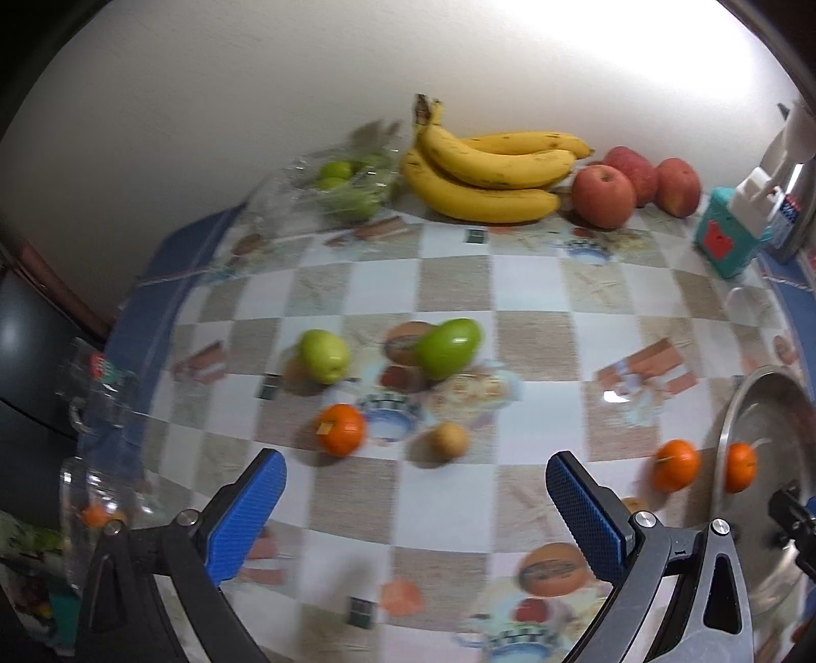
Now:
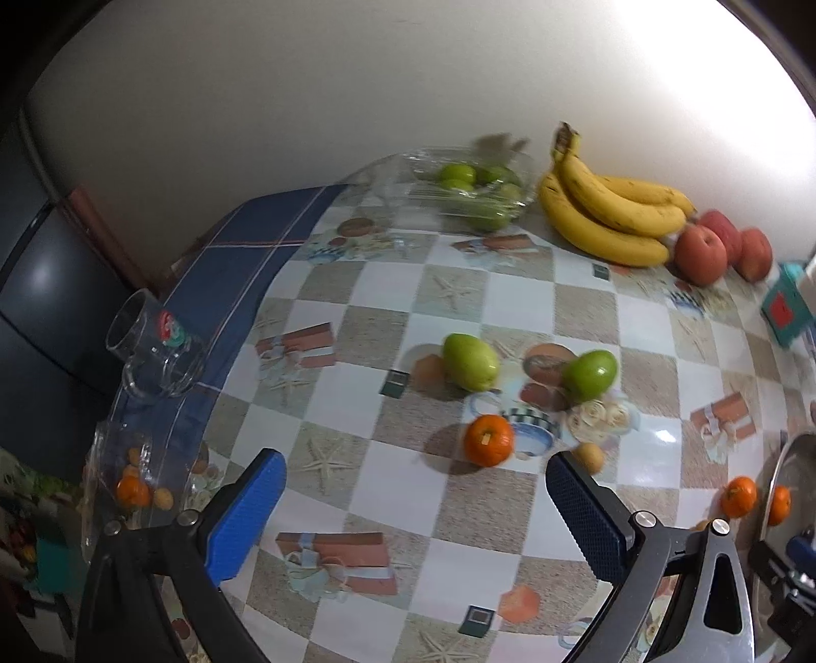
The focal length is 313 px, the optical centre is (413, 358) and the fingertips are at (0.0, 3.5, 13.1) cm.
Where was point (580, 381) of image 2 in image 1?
[427, 356]
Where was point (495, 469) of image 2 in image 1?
[354, 458]
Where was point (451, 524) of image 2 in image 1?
[320, 514]
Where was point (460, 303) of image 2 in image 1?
[324, 299]
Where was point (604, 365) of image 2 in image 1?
[461, 335]
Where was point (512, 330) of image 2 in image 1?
[372, 315]
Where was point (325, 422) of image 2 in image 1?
[219, 430]
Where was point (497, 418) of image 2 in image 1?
[345, 406]
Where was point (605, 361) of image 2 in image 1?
[461, 330]
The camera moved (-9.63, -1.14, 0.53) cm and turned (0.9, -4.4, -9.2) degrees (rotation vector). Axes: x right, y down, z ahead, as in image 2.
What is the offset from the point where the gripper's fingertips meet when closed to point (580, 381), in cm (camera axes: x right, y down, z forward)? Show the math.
Match in image 1: (427, 356)
Lens distortion: too large to triangulate
Depth by eye ≈ 20.3 cm
Right of the camera ≈ 12.1 cm
Down from the camera ≈ 1.6 cm
Offset = (right, down, depth) − fingertips = (12.1, 1.6, 20.3) − (0.0, 3.5, 13.1) = (12.1, -1.9, 7.2) cm
Between the fingers? no
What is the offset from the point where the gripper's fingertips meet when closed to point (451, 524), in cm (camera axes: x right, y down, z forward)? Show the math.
Match in image 1: (320, 514)
Lens distortion: too large to triangulate
Depth by eye ≈ 20.0 cm
Right of the camera ≈ 2.7 cm
Down from the camera ≈ 11.8 cm
Offset = (right, down, depth) − fingertips = (2.7, 11.8, 20.0) − (0.0, 3.5, 13.1) = (2.7, 8.3, 6.9) cm
Between the fingers? no
